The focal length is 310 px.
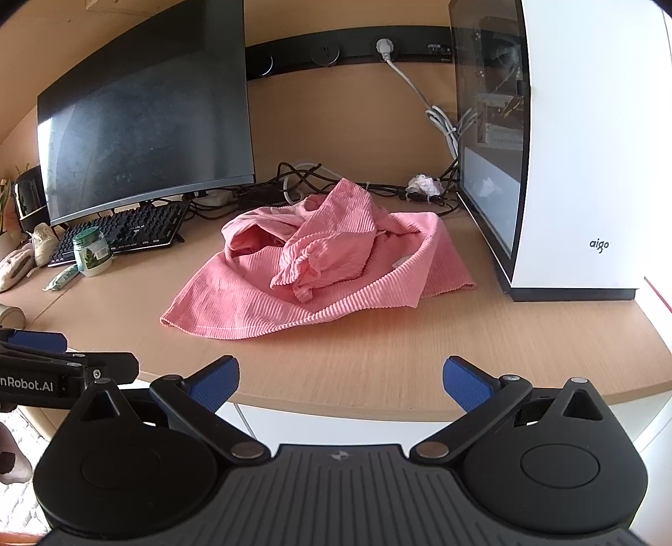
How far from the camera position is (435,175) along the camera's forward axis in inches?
24.78

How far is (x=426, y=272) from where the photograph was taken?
0.28 metres

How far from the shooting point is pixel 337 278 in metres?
0.33

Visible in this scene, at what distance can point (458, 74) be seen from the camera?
449 mm

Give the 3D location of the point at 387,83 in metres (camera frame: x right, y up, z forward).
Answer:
(0.095, 0.414, 0.538)

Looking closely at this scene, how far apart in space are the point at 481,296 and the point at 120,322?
1.445 ft

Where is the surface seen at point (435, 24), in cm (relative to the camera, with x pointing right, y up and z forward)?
(18.9, 52.5, 44.3)

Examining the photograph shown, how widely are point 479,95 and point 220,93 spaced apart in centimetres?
40.7

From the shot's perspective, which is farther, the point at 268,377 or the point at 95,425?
the point at 268,377

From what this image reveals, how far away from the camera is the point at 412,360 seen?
0.25 metres

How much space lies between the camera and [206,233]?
1.821ft

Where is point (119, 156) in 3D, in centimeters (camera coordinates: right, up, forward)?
(-45.8, 26.8, 48.8)

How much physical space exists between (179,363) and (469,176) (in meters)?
0.51

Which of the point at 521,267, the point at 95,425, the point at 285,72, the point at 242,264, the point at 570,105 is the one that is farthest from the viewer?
the point at 285,72

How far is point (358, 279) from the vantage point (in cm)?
33.0

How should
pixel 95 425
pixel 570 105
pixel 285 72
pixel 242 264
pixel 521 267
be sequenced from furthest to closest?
pixel 285 72 > pixel 242 264 > pixel 521 267 > pixel 570 105 > pixel 95 425

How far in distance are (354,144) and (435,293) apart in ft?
1.41

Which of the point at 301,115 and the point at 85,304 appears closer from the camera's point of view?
the point at 85,304

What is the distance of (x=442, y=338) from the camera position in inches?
10.50

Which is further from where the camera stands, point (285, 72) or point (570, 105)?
point (285, 72)

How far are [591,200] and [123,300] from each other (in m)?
0.59

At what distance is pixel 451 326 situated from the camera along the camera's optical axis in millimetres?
281
